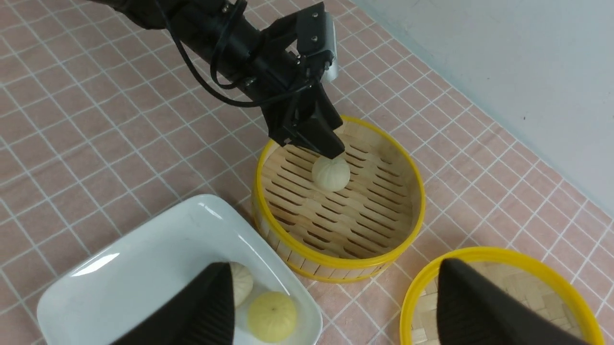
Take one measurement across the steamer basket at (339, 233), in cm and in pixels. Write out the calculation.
Real span ≈ 23.0 cm
Edge pixels: (257, 230), (419, 175)
Apparent span = sqrt((419 - 257)^2 + (230 - 175)^2) = 171 px
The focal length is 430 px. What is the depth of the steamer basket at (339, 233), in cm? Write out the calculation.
Depth = focal length * real span / apparent span = 430 * 23.0 / 171 = 57.8 cm
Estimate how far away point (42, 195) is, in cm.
54.8
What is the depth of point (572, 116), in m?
0.654
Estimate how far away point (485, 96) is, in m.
0.749
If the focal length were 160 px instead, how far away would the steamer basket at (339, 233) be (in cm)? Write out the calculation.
Depth = focal length * real span / apparent span = 160 * 23.0 / 171 = 21.5 cm
